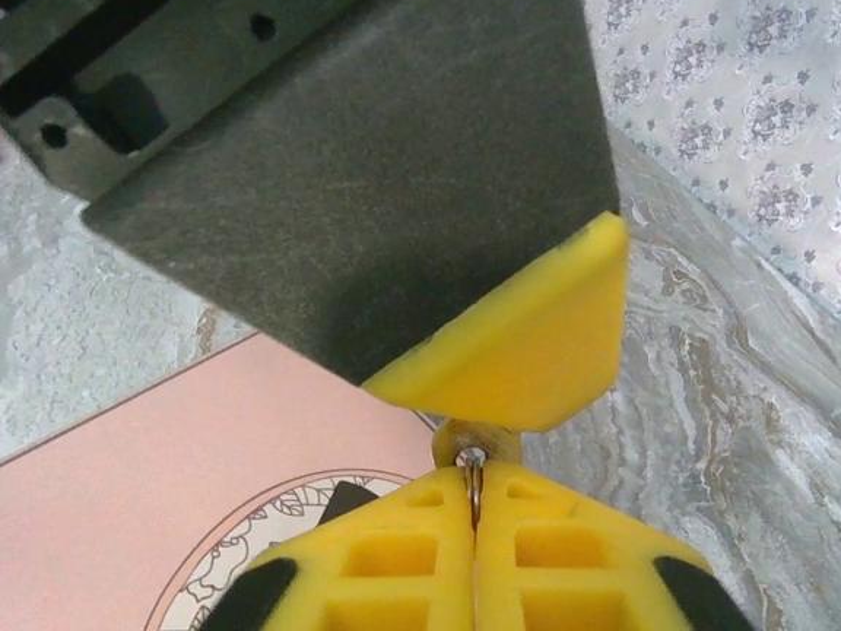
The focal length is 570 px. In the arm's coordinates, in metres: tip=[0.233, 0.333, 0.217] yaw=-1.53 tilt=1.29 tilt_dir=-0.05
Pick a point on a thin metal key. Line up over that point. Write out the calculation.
Thin metal key: at (472, 478)
Spot straight below the gripper: (475, 497)
Gap right in the image ≈ -0.003 m
Gap up in the image ≈ -0.003 m
Image right, in the arm's axes = (cos(yaw), sin(yaw)) = (cos(-1.53), sin(-1.53)) = (0.041, -0.999)
Image up, in the arm's axes = (-sin(yaw), cos(yaw)) = (0.999, 0.041)
Move = gap right × image right + gap up × image up = -0.003 × (0.041, -0.999) + (-0.003) × (0.999, 0.041) = (-0.003, 0.003) m
Target = tip + move = (0.233, 0.333) + (-0.003, 0.003) = (0.230, 0.336) m
Distance to move = √((-0.003)² + 0.003²) = 0.004 m
Already lined up (within 0.02 m)? 0.004 < 0.02, so yes
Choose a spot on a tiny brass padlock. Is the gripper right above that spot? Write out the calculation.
Tiny brass padlock: at (476, 440)
Spot straight below the gripper: (475, 497)
Gap right in the image ≈ -0.002 m
Gap up in the image ≈ 0.005 m
Image right, in the arm's axes = (cos(yaw), sin(yaw)) = (cos(-1.53), sin(-1.53)) = (0.041, -0.999)
Image up, in the arm's axes = (-sin(yaw), cos(yaw)) = (0.999, 0.041)
Move = gap right × image right + gap up × image up = -0.002 × (0.041, -0.999) + 0.005 × (0.999, 0.041) = (0.005, 0.002) m
Target = tip + move = (0.233, 0.333) + (0.005, 0.002) = (0.238, 0.335) m
Distance to move = √(0.005² + 0.002²) = 0.005 m
Lined up (within 0.02 m)? 0.005 < 0.02, so yes
